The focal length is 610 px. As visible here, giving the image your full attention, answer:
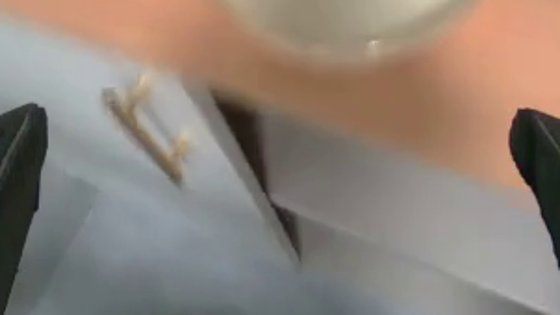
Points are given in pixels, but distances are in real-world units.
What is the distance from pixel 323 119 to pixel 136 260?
89.5 cm

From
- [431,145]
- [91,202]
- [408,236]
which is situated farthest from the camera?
[91,202]

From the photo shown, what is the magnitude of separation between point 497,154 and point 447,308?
664mm

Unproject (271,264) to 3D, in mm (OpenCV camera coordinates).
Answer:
(-13, 183, 1052)

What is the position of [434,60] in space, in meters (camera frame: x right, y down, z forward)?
(0.072, -0.045, 0.288)

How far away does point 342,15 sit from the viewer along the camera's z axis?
0.30 m

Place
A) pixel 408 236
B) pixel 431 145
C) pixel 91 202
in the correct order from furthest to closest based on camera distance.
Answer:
1. pixel 91 202
2. pixel 408 236
3. pixel 431 145

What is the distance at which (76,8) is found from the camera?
33.4cm

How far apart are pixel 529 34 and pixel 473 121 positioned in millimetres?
54

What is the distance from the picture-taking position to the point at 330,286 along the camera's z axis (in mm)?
1018

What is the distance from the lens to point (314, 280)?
102.8 centimetres

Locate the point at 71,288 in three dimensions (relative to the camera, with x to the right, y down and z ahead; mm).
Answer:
(-385, 243, 1117)

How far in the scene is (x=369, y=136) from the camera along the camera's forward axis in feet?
0.91

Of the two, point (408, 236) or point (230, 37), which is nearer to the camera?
point (230, 37)

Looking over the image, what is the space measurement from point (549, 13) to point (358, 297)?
768 mm

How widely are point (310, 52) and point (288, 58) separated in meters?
0.02

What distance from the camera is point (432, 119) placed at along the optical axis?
276 millimetres

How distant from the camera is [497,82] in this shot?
0.917 ft

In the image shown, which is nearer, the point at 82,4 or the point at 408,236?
the point at 82,4

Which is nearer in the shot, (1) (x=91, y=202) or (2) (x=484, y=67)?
(2) (x=484, y=67)

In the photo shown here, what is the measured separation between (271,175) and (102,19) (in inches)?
13.86

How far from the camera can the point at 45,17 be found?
335 millimetres

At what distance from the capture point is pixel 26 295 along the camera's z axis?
1.05 meters
